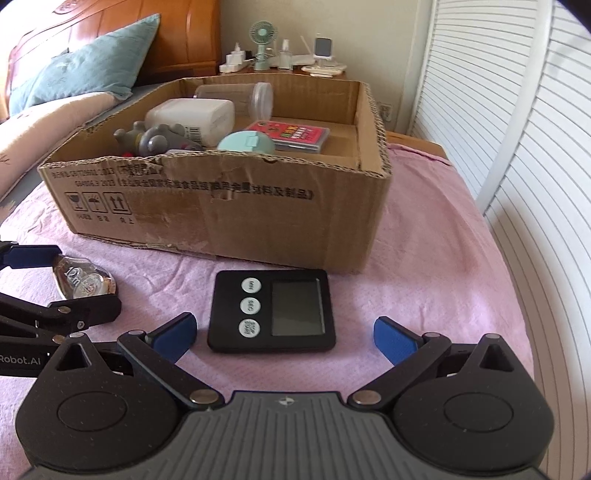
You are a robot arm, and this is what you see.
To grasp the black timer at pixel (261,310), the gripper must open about 6.7 cm.
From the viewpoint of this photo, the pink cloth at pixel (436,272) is 17.8 cm away.
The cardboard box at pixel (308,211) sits 13.7 cm from the camera.
